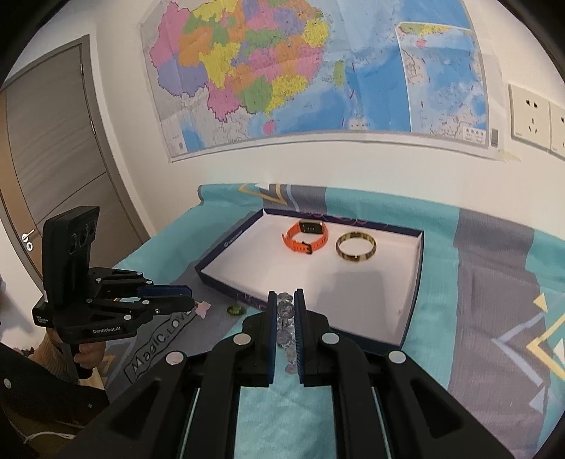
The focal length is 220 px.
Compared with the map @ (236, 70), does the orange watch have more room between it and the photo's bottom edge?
No

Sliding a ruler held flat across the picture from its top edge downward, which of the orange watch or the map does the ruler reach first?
The map

